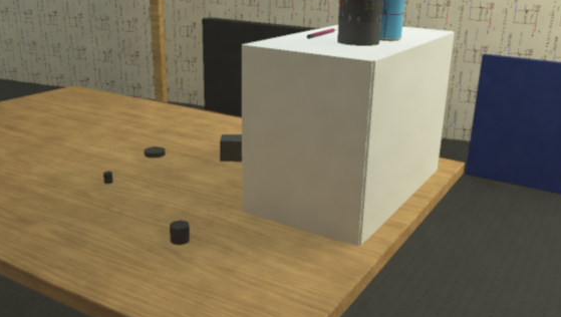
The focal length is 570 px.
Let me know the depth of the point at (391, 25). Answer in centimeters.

103.0 cm

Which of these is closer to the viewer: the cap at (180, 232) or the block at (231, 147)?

the cap

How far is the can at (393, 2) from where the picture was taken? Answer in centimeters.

101.6 cm

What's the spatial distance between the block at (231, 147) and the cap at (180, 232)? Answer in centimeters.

40.4 cm

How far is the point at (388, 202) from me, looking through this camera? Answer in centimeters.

104.0 cm

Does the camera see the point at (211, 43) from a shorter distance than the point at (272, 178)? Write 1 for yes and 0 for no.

0

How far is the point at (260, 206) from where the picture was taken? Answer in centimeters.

104.2 cm

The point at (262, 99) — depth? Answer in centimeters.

97.3 cm

